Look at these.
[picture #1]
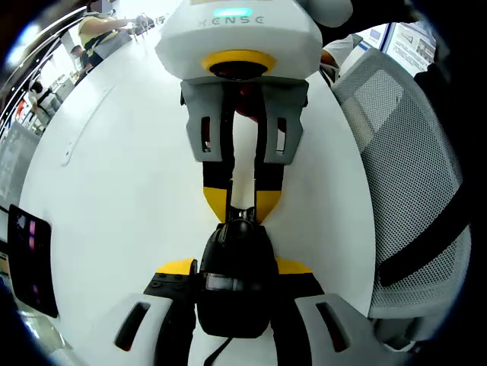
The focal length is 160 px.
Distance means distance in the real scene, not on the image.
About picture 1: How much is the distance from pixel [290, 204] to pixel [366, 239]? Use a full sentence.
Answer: The vector from pixel [290, 204] to pixel [366, 239] has a length of 4.8 in.
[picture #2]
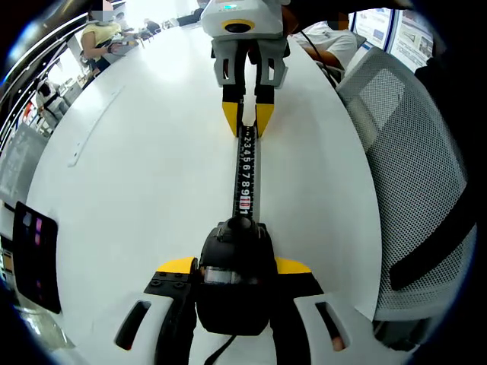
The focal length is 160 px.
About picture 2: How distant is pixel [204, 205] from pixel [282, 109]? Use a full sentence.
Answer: The Euclidean distance from pixel [282, 109] to pixel [204, 205] measures 7.5 in.
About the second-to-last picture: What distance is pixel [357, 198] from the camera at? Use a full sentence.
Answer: The range from the camera to pixel [357, 198] is 6.9 in.
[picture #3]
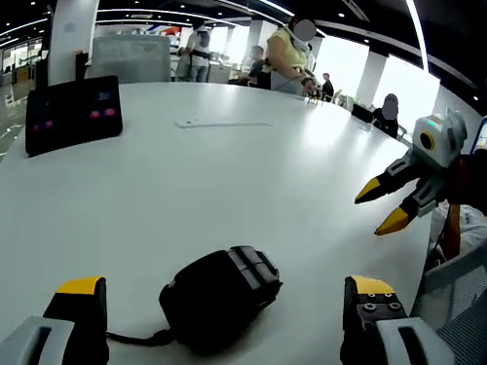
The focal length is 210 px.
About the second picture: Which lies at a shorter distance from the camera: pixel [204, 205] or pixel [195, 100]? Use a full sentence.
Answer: Comparing pixel [204, 205] and pixel [195, 100], the smaller distance from the camera belongs to pixel [204, 205].
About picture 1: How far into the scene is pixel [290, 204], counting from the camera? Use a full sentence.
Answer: The range from the camera to pixel [290, 204] is 7.0 in.
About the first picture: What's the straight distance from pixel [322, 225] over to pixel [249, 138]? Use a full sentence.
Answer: Going straight from pixel [322, 225] to pixel [249, 138] covers 5.6 in.
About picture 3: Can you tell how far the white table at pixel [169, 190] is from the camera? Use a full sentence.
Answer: Relative to the camera, the white table at pixel [169, 190] sits at a depth of 11.2 in.
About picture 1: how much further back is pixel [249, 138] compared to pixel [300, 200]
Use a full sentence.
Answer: The offset in depth of pixel [249, 138] relative to pixel [300, 200] is 1.2 in.
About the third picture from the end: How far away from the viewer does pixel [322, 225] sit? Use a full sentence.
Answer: The z-distance from the camera to pixel [322, 225] is 6.5 in.
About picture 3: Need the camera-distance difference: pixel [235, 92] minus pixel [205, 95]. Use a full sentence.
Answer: Taking pixel [205, 95] as the reference, pixel [235, 92] is farther away by 8.3 in.
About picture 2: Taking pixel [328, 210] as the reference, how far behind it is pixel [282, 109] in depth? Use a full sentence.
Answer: The difference in camera distance, pixel [282, 109] minus pixel [328, 210], is 2.6 in.
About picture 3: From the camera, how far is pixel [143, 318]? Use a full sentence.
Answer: The estimated depth of pixel [143, 318] from the camera is 5.4 in.
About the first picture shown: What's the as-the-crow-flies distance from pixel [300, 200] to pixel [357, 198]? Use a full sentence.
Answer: The Euclidean distance from pixel [300, 200] to pixel [357, 198] measures 3.5 in.
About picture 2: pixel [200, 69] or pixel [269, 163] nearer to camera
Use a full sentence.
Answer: Between pixel [200, 69] and pixel [269, 163], the lens is nearest to pixel [269, 163].
